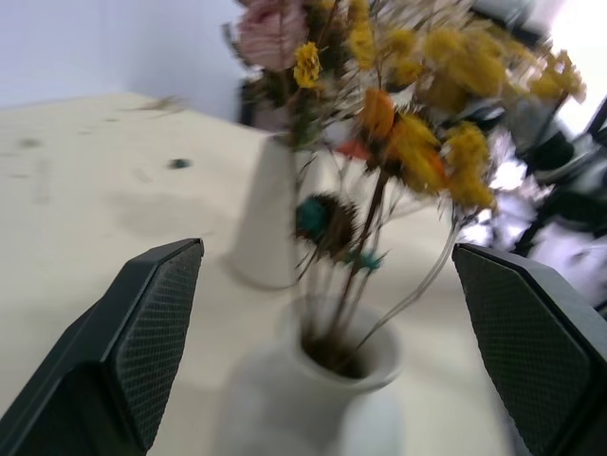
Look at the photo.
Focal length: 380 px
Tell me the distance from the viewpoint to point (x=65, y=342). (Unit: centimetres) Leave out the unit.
5.9
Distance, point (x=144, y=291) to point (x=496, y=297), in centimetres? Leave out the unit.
7.3
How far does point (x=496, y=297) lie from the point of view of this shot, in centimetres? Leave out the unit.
8.2
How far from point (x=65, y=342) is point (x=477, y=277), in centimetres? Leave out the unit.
8.7
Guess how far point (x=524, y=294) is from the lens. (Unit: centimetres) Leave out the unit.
7.2
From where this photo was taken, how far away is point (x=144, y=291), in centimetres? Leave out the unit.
6.8
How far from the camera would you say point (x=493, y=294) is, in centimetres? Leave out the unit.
8.3
